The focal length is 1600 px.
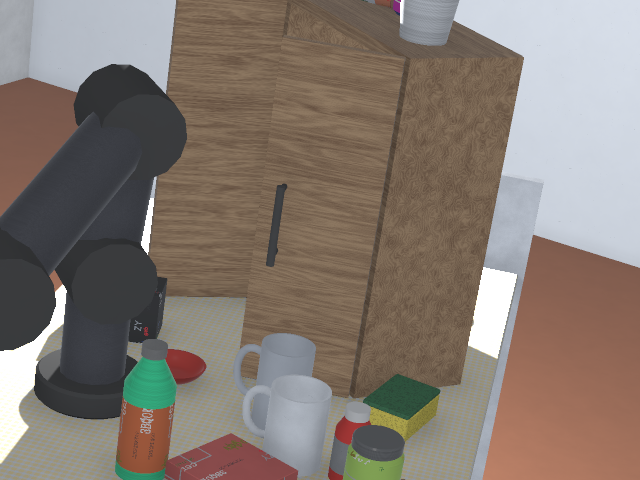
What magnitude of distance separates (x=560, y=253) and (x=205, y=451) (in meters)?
2.953

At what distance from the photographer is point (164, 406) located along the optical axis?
185.3 centimetres

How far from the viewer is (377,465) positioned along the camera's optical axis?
1.761 m

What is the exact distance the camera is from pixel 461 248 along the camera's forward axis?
2153 mm

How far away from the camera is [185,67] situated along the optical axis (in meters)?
2.247

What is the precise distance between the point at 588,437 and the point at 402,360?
160.0 cm

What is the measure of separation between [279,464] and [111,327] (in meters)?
0.276

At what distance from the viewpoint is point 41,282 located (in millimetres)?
1694

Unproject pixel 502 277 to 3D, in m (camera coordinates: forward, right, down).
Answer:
(2.646, 0.302, 0.062)

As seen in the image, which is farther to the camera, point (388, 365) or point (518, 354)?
point (518, 354)

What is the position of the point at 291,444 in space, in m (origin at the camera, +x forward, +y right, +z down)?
(1.933, -0.034, 0.247)

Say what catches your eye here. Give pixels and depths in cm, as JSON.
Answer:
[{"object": "bottle", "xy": [146, 416], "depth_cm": 184.9}, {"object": "jar", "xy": [375, 454], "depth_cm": 175.8}]

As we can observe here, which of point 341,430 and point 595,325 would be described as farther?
point 595,325

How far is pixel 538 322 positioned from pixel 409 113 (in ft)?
7.557

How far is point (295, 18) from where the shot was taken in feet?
7.405

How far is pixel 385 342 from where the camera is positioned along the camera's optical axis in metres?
2.153

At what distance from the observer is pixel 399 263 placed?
211.1cm

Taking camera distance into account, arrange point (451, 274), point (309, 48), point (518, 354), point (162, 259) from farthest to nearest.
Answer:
point (518, 354) > point (162, 259) > point (451, 274) > point (309, 48)
